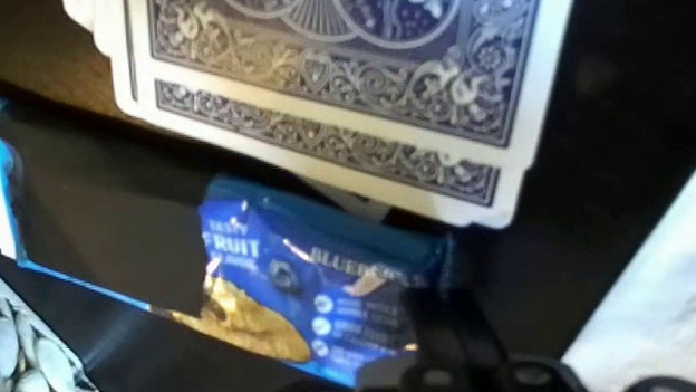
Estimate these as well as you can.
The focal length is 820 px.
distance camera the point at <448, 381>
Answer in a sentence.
The point at <448, 381> lies at roughly 126 mm from the camera.
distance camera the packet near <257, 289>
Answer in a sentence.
The packet near <257, 289> lies at roughly 186 mm from the camera.
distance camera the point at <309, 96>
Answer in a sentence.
The point at <309, 96> lies at roughly 165 mm from the camera.
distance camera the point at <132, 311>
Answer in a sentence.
The point at <132, 311> lies at roughly 235 mm from the camera.
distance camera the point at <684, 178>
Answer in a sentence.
The point at <684, 178> lies at roughly 149 mm from the camera.
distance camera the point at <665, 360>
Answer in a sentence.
The point at <665, 360> lies at roughly 170 mm from the camera.
